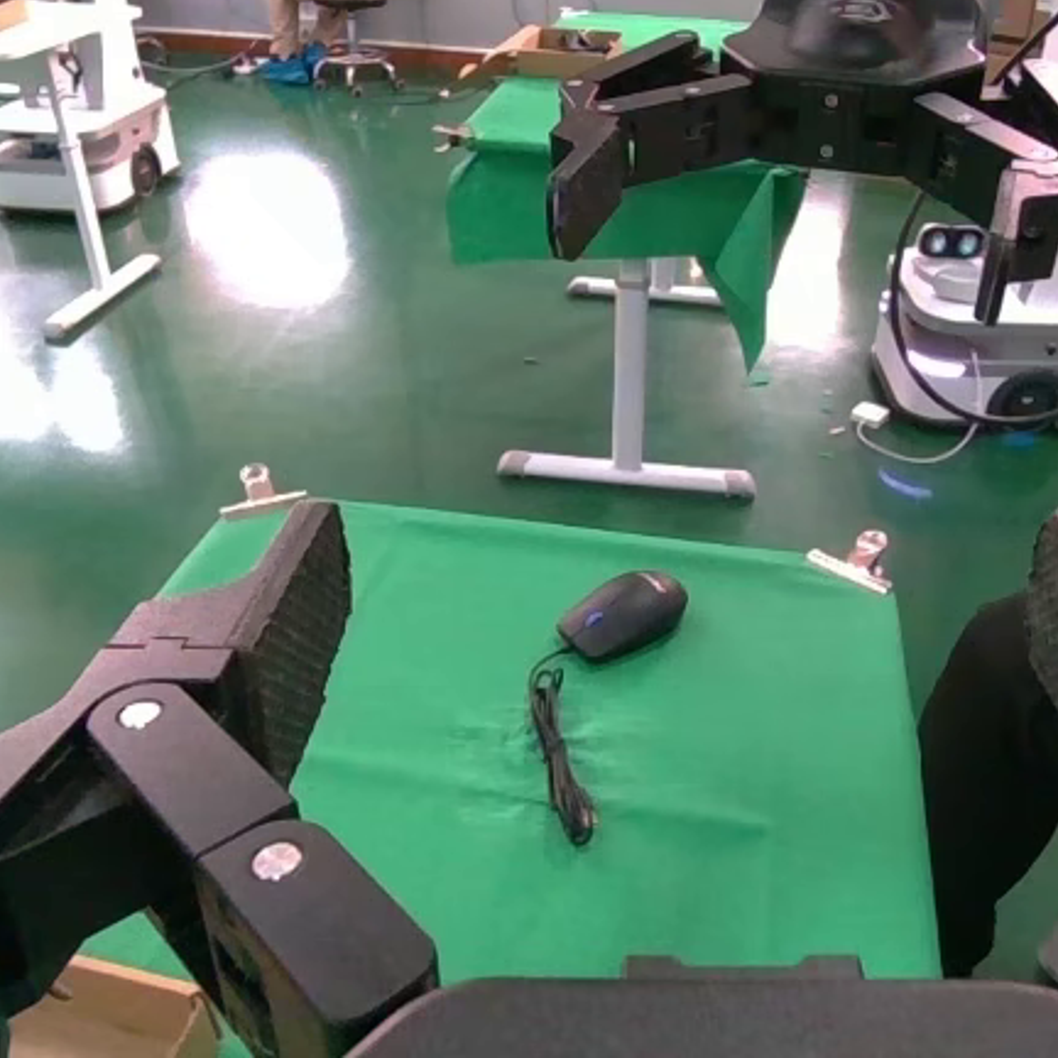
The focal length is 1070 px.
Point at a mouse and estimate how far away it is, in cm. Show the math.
Location: (625, 615)
Opposite edges: (567, 643), (681, 586)
Span in pixels = sqrt((681 - 567)**2 + (643 - 586)**2) = 127 px
Actual span ~ 10.1 cm
Depth = focal length * actual span / span in pixels = 1070 * 10.1 / 127 = 85.1 cm
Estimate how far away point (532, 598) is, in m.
0.873
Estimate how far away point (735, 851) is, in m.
0.679
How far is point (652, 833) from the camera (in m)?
0.689
